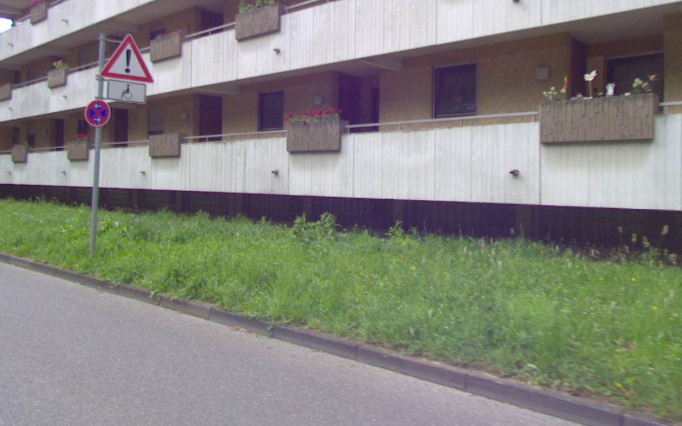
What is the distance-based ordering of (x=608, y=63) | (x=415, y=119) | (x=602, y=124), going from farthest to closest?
(x=415, y=119) > (x=608, y=63) > (x=602, y=124)

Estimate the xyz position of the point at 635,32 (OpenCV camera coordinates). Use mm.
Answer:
(5303, -3140, 9738)

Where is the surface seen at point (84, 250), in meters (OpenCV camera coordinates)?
(-4.15, 0.58, 9.27)

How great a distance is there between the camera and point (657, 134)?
7.39 m

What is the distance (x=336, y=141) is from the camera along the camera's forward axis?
11289 millimetres

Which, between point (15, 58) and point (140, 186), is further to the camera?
point (15, 58)

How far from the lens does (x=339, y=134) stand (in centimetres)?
1126

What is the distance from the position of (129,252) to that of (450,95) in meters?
7.63

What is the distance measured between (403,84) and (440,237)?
3407 millimetres

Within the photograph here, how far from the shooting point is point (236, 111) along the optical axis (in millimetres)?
16068

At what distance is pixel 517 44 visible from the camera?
10.2 metres

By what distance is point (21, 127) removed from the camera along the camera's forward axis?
1092 inches

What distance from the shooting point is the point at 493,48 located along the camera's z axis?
10542 mm

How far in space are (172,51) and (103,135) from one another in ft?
26.5

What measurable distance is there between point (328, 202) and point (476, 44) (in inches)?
204

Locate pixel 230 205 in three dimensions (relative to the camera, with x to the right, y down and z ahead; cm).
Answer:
(-320, -23, 1638)

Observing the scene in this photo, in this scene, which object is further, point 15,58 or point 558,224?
point 15,58

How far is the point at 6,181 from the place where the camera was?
24.9 metres

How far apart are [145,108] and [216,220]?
757cm

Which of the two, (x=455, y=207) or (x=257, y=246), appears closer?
(x=257, y=246)

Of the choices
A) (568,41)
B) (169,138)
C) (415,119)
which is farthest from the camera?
(169,138)

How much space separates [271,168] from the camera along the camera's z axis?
12.8 meters

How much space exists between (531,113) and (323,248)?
188 inches
